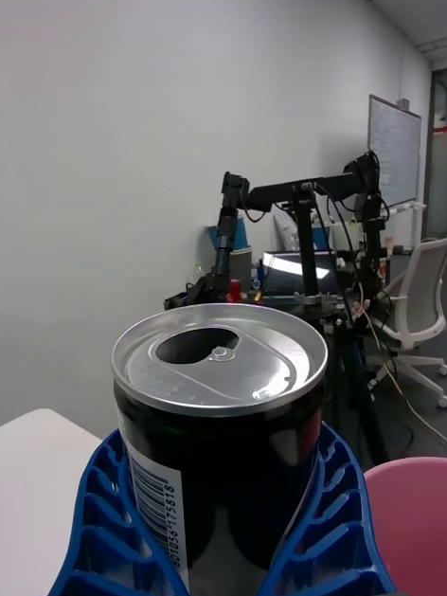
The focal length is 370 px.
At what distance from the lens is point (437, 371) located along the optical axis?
247.0cm

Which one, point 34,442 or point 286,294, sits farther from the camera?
point 286,294

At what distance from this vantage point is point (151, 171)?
1.668 metres

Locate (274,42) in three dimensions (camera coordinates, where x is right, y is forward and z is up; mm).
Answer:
(316, 2315, 1596)

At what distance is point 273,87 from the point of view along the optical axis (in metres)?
2.351

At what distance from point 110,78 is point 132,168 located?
345 millimetres

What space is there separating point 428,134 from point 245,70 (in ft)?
16.891

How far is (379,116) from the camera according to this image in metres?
3.054

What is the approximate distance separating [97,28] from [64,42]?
0.545ft

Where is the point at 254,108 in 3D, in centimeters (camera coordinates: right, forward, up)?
(18.3, 221.9, 113.0)

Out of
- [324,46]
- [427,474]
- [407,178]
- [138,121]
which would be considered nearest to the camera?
[427,474]

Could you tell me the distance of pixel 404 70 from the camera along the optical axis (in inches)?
178.69

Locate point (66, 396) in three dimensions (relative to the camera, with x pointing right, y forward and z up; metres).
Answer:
(-0.613, 1.437, -0.385)

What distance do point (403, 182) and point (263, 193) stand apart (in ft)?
12.110

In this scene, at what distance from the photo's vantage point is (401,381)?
2.390 metres

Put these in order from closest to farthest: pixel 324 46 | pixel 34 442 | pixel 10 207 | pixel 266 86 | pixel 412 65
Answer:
pixel 34 442 → pixel 10 207 → pixel 266 86 → pixel 324 46 → pixel 412 65

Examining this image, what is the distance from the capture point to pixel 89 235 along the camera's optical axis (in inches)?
57.17

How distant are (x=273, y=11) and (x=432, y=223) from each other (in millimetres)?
5324

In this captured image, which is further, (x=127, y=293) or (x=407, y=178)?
(x=407, y=178)

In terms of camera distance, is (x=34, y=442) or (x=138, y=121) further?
(x=138, y=121)

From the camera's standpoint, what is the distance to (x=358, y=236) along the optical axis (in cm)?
256.6

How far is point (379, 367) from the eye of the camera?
2408 mm

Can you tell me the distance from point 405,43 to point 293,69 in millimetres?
2994
